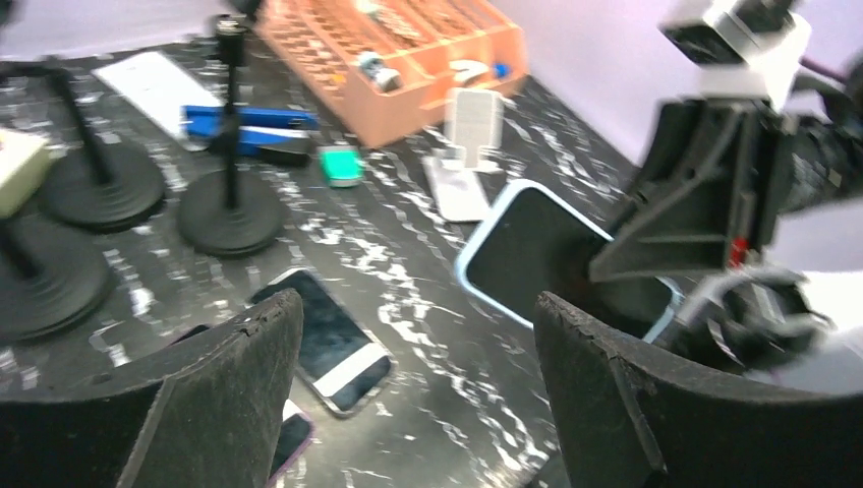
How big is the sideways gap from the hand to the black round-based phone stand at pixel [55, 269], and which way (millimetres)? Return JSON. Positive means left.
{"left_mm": 318}
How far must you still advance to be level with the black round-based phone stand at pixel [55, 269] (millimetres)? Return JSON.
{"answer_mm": 145}
